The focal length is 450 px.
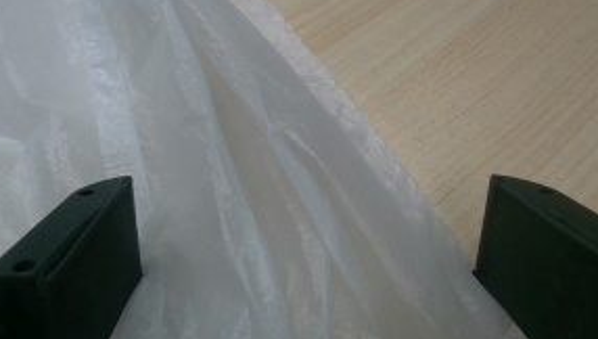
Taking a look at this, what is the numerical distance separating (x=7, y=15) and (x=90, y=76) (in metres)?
0.04

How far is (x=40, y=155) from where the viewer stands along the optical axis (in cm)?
11.2

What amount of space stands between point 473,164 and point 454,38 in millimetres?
46

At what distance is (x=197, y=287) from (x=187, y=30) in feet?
0.28

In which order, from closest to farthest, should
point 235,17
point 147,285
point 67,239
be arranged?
point 67,239 < point 147,285 < point 235,17

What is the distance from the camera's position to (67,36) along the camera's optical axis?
0.13m

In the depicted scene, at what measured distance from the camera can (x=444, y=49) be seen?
14.2 cm

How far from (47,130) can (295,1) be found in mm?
86

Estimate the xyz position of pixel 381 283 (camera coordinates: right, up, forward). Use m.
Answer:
(0.018, -0.026, 0.103)

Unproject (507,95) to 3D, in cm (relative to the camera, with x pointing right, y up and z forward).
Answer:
(6.0, 2.1, 13.4)

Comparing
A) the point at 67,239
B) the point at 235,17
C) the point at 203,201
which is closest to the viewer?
the point at 67,239

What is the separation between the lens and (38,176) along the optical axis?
0.347ft

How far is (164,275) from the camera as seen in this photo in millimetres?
89

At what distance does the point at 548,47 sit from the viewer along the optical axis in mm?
145

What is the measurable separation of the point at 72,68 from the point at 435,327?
0.390ft

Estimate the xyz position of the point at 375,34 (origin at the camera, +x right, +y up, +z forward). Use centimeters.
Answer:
(2.4, 4.2, 14.3)

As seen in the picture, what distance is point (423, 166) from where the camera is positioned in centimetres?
12.0

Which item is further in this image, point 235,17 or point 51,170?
point 235,17

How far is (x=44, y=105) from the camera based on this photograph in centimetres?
12.0

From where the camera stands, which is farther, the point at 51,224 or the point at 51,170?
the point at 51,170

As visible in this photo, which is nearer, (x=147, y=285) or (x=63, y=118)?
(x=147, y=285)

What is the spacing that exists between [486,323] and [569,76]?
0.09 m

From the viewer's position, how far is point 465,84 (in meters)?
0.14
